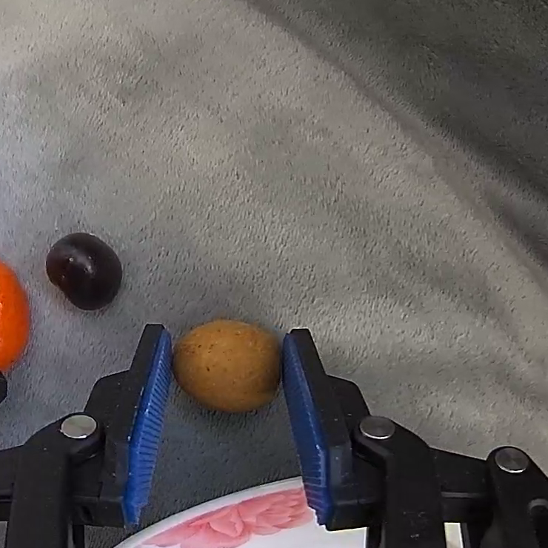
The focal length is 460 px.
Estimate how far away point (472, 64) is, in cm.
12.6
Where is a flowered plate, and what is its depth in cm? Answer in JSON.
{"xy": [257, 545], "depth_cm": 10.9}
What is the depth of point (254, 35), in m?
0.146
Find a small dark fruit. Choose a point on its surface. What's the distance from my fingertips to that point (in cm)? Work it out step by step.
Where the fingertips would meet: pixel (225, 350), depth ≈ 12.9 cm
Small dark fruit: pixel (84, 267), depth ≈ 12.1 cm
Ahead = object depth - fingertip depth = 12.1 - 12.9 = -0.8 cm
Right of the fingertips ≈ -3.9 cm
Down from the fingertips ≈ -2.5 cm
Total distance = √(ahead² + right² + down²) = √((-0.8)² + (-3.9)² + (-2.5)²) = 4.7 cm
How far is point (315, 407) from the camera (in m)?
0.086
